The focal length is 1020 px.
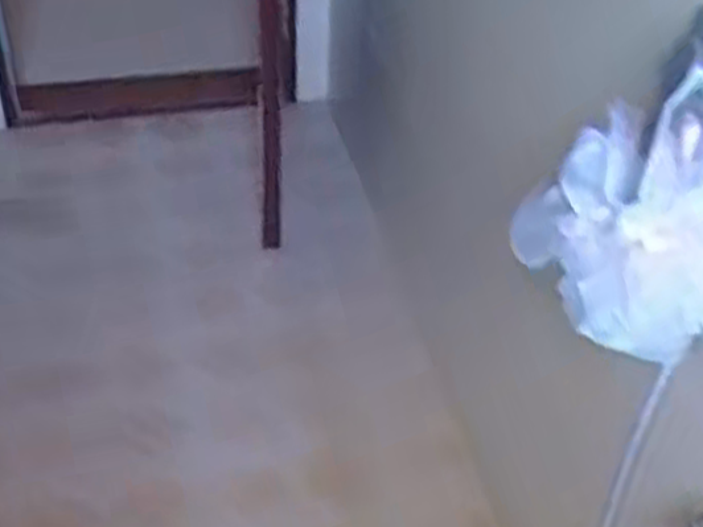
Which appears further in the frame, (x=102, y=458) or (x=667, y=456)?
(x=102, y=458)

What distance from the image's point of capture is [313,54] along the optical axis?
112.07 inches

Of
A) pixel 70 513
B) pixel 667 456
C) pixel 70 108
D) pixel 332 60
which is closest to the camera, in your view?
pixel 667 456

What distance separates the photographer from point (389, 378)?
5.682ft

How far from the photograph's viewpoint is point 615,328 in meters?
0.716

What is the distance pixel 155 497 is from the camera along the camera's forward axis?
5.488ft

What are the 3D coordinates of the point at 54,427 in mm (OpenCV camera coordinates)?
(-511, 283, 1773)

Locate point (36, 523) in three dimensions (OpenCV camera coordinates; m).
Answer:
(-0.501, 0.414, 1.635)

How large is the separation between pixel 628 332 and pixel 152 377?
127.6cm

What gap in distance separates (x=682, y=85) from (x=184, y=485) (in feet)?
4.039

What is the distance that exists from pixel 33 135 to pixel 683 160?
182.5 cm

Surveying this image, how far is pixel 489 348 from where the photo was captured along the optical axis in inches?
65.59

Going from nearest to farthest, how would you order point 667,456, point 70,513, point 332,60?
point 667,456, point 70,513, point 332,60

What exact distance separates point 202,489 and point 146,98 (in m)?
0.980

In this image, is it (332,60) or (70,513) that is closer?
(70,513)

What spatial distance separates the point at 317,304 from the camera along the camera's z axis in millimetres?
1860

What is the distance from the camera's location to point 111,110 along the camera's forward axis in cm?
227.2

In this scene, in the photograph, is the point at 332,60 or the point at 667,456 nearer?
the point at 667,456

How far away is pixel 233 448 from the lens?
173.7 centimetres

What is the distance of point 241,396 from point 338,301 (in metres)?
0.242

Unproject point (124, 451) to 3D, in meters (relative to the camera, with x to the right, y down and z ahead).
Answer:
(-0.385, 0.319, 1.745)

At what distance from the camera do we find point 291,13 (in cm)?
265.1

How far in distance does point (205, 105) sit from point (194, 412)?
79.7 cm
